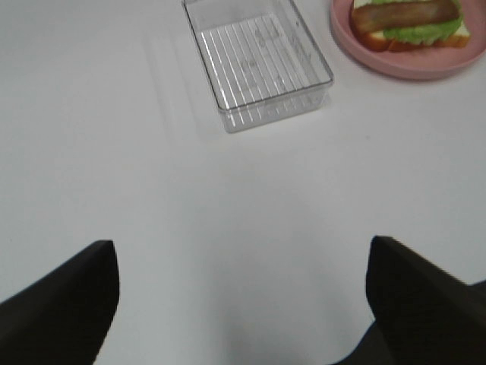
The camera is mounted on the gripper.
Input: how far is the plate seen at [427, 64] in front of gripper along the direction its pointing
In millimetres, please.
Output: Approximately 379 millimetres.
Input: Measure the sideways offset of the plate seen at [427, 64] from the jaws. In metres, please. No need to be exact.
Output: Right: 0.24 metres.
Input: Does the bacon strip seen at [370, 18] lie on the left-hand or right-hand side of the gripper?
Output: Right.
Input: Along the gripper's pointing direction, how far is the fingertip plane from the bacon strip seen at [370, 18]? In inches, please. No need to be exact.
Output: Approximately 16 inches.
